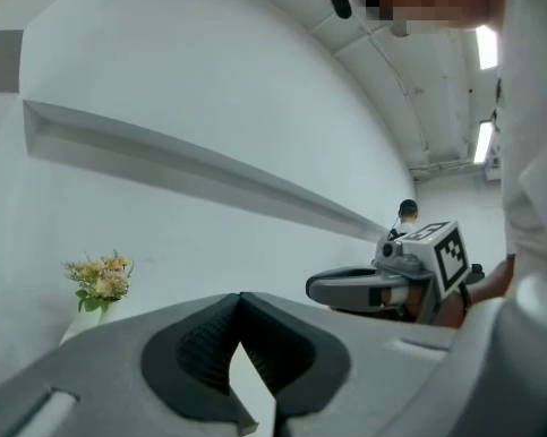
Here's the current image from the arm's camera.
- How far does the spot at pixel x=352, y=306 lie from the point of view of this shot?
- 0.160 m.
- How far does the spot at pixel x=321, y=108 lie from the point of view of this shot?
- 1.055 m.
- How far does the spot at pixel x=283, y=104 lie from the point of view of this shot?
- 0.807 m.
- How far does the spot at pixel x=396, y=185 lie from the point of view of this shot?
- 2.387 m.
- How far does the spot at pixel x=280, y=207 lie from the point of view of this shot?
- 0.973 m.
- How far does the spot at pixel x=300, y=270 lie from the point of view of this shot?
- 1.091 m.
